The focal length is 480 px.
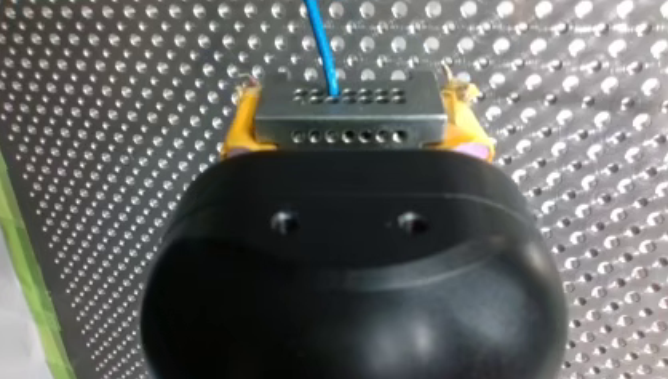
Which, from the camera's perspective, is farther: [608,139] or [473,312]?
[608,139]

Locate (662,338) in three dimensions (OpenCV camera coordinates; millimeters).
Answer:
(223, 101, 325)

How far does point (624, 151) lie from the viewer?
282 mm

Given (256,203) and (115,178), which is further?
(115,178)

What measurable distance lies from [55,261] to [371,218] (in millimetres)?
546

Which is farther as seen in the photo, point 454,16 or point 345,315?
point 454,16

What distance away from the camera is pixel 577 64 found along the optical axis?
0.271 meters

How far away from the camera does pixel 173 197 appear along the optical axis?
0.420m

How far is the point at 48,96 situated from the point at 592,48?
419 mm

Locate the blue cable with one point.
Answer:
[320, 37]

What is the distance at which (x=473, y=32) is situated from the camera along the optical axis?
282mm

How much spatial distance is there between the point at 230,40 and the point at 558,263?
0.273 m

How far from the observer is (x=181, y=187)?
16.27 inches

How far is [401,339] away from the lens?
0.066m

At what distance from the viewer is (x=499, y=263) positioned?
0.072 m

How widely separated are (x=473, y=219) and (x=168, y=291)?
0.050m

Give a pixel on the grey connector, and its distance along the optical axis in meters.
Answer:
[350,120], 0.118 meters

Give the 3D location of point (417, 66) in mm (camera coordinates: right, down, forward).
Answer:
(52, -77, 301)

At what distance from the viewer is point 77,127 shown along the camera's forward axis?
1.382 feet
